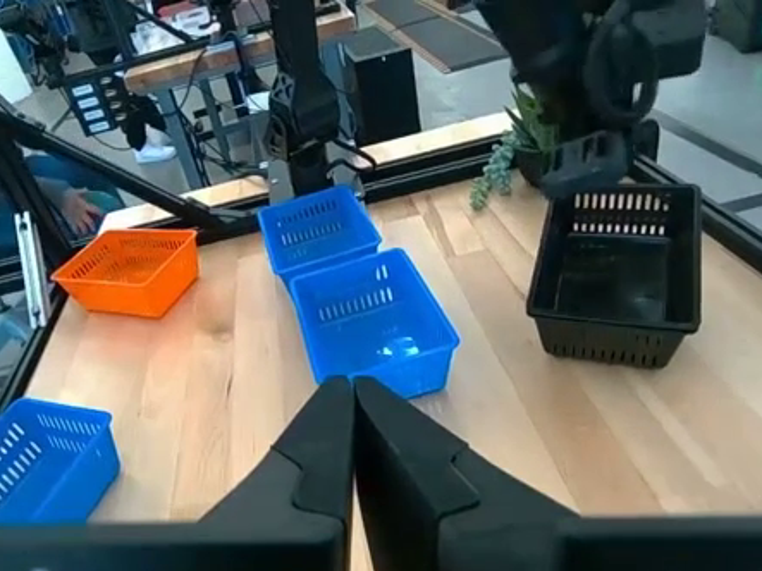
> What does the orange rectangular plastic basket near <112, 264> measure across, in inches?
~6.7 in
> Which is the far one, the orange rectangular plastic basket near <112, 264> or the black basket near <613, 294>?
the orange rectangular plastic basket
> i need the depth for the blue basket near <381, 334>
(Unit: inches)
~20.9 in
